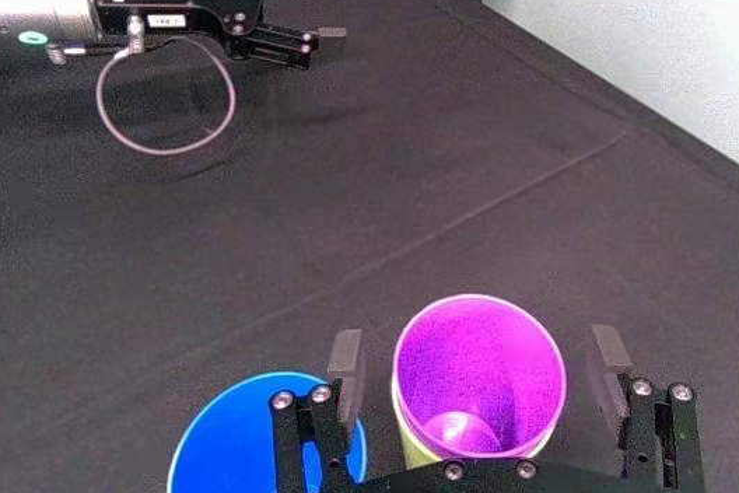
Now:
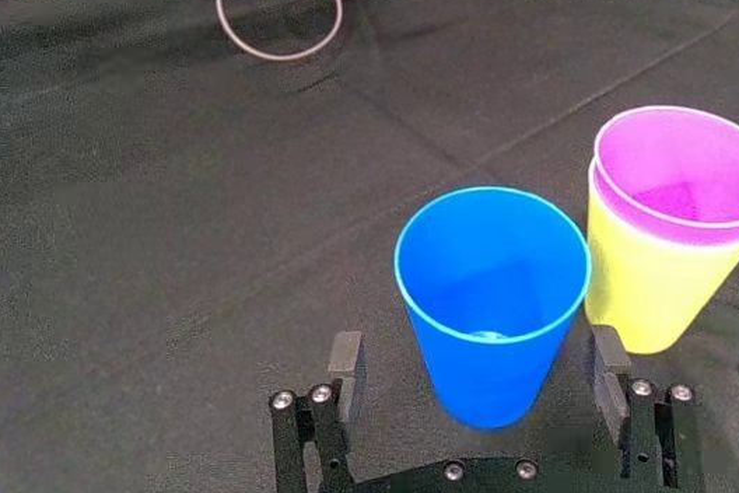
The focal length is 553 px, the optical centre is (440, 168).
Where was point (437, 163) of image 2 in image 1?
[304, 277]
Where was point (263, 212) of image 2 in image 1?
[115, 321]
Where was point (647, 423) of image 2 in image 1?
on the gripper
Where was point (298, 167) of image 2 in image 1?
[163, 269]
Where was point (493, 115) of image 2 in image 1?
[372, 225]
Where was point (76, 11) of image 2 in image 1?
out of view
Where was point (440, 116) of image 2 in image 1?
[319, 222]
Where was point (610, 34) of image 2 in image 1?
[509, 140]
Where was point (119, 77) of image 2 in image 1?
[1, 140]
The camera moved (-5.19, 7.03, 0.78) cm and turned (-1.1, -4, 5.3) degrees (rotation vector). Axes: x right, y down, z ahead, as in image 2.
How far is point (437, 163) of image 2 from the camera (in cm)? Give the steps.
Match in image 1: (304, 277)
Lens distortion: small
With the camera's turn undone = (304, 277) rotated by (1.1, 4, -5.3) degrees = (355, 275)
Disparity in y = 275 - 163 = 112 px
Pixels from centre = 275 - 168 = 107 px
Depth = (focal length × move down - pixels from centre × move ahead) / disparity = (553 × 7.03 - 107 × 0.78) / 112 = (3887.59 - 83.46) / 112 = 3804.13 / 112 = 34.0 cm
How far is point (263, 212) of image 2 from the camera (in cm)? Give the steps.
Match in image 1: (115, 321)
Lens distortion: small
With the camera's turn undone = (115, 321) rotated by (1.1, 4, -5.3) degrees = (181, 331)
Disparity in y = 331 - 212 = 119 px
Pixels from centre = 331 - 168 = 163 px
Depth = (focal length × move down - pixels from centre × move ahead) / disparity = (553 × 7.03 - 163 × 0.78) / 119 = (3887.59 - 127.14) / 119 = 3760.45 / 119 = 31.6 cm
